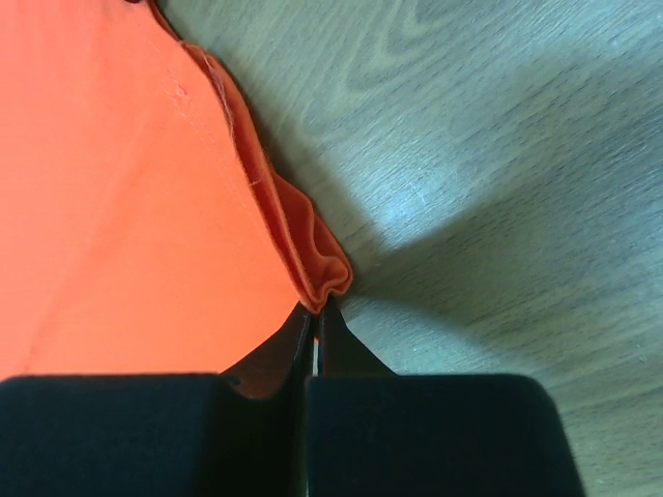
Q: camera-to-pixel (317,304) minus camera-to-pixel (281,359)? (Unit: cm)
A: 4.8 cm.
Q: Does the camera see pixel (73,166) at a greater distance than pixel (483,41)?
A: Yes.
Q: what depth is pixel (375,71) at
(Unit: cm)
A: 12.7 cm.
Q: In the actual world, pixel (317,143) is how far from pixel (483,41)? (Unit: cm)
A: 6.1 cm.
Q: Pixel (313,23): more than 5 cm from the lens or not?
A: Yes.
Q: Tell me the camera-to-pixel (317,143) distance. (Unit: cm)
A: 14.4 cm.
